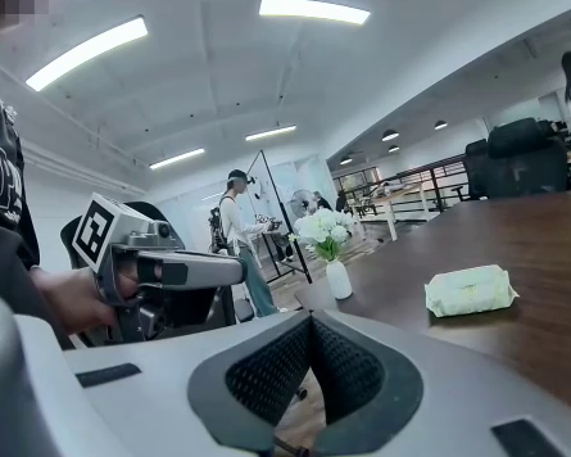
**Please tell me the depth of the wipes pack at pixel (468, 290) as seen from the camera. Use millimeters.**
about 266 millimeters

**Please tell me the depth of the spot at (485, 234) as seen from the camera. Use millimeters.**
about 481 millimeters

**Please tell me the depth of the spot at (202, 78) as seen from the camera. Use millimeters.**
about 2799 millimeters

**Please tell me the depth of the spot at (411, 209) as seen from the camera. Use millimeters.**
about 3532 millimeters

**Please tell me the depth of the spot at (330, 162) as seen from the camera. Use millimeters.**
about 5193 millimeters

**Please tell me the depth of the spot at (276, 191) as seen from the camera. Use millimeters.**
about 1890 millimeters

